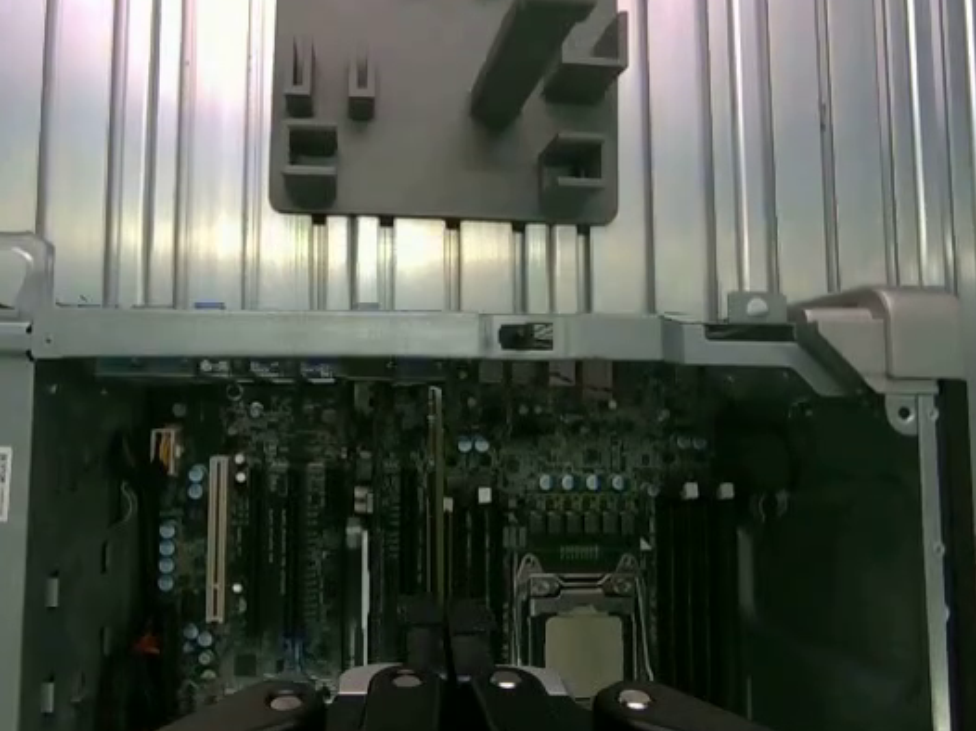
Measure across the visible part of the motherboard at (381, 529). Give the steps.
Actual size ≈ 27.3 cm
Opposite edges: (158, 538), (655, 519)
Size in the image = √((655 − 158)² + (538 − 519)²) = 497 px
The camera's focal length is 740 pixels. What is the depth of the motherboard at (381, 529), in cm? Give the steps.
Depth = focal length × actual size ÷ size in the image = 740 × 27.3 ÷ 497 = 40.6 cm
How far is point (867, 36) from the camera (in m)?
0.467
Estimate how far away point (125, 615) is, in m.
0.361
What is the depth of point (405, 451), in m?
0.407
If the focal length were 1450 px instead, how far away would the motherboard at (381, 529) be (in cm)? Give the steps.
Depth = focal length × actual size ÷ size in the image = 1450 × 27.3 ÷ 497 = 79.6 cm
